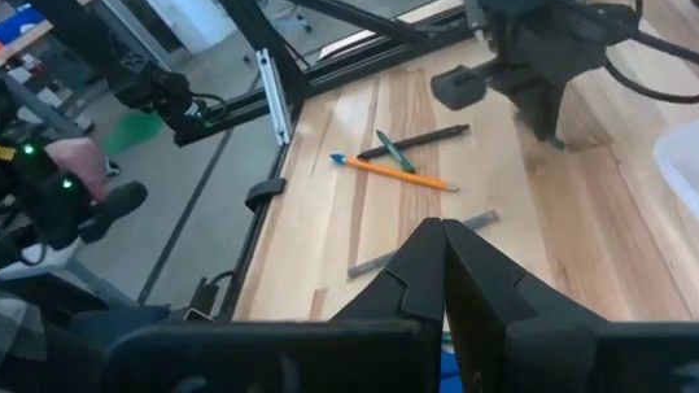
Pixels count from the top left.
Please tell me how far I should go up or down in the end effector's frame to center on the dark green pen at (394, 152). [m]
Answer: Move the gripper 0.108 meters down.
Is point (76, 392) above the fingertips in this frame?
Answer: No.
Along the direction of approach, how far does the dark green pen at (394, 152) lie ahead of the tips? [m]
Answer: 0.374 meters forward.
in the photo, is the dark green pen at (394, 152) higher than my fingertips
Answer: Yes.
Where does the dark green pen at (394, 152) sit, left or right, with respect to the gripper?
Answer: Pretty sure it's left.
